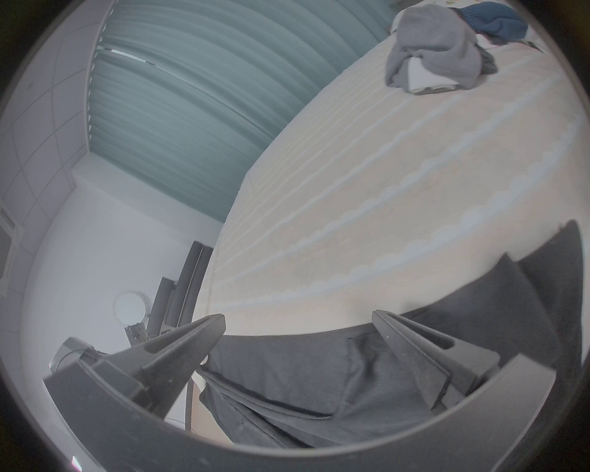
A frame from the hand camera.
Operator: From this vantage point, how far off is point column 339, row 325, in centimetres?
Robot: Estimated at 14.1cm.
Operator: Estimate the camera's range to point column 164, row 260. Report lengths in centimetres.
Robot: Roughly 178.2cm.
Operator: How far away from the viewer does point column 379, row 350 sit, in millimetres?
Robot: Estimated at 100mm.
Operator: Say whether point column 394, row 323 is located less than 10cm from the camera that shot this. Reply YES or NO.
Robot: YES
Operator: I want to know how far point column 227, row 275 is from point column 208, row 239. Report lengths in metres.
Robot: Around 2.004m.
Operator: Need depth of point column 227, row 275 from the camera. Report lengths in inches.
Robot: Roughly 19.2in.
